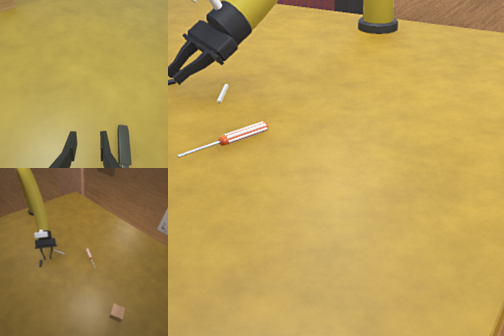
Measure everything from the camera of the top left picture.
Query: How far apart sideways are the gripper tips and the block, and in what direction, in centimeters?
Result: Left by 23.3 cm.
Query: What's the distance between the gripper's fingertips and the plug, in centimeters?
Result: 4.5 cm.
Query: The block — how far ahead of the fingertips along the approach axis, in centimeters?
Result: 25.4 cm.
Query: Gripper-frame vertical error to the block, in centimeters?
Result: Up by 18.1 cm.
